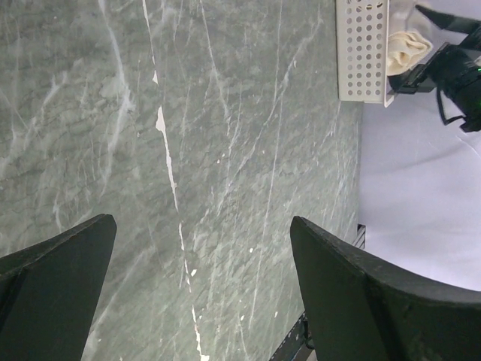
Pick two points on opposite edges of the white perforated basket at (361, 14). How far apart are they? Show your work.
Physical size ≈ 7.8 cm
Edges: (338, 54), (386, 52)
Apparent size = √((386 − 338)² + (54 − 52)²) = 48 px
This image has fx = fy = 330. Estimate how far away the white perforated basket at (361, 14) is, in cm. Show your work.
Distance from the camera = focal length × physical size / apparent size = 330 × 7.8 / 48 = 53.6 cm
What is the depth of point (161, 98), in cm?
28.1
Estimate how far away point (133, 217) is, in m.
0.28
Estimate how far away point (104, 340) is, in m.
0.27
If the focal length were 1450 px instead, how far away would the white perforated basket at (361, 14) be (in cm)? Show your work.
Distance from the camera = focal length × physical size / apparent size = 1450 × 7.8 / 48 = 235.6 cm
